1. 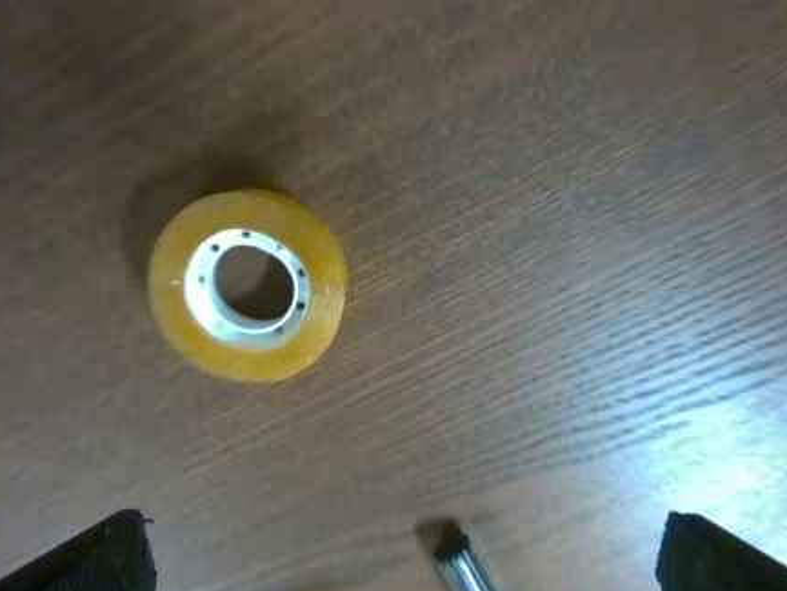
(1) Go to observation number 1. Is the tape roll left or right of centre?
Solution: left
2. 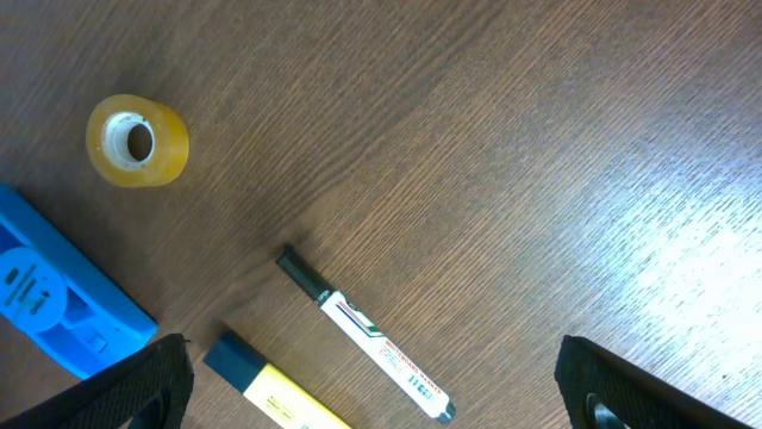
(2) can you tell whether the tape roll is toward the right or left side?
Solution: left
